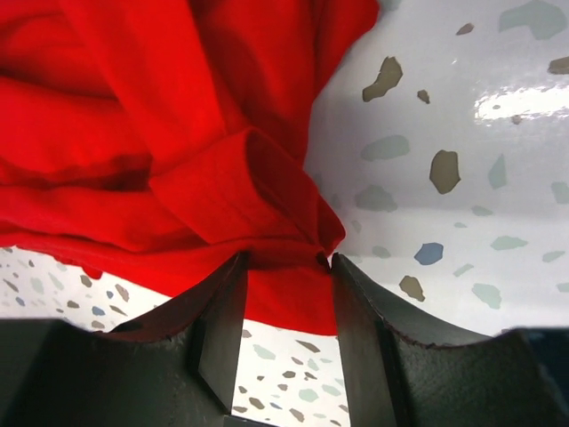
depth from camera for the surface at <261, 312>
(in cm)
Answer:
Estimated at 17.0 centimetres.
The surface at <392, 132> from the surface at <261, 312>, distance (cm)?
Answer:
roughly 10.2 centimetres
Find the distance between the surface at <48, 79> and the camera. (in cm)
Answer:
Looks like 16.3 centimetres.
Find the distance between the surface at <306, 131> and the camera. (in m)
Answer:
Close to 0.142 metres.
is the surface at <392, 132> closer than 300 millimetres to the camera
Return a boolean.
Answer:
True
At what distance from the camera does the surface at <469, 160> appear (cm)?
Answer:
The surface at <469, 160> sits about 14.4 centimetres away.
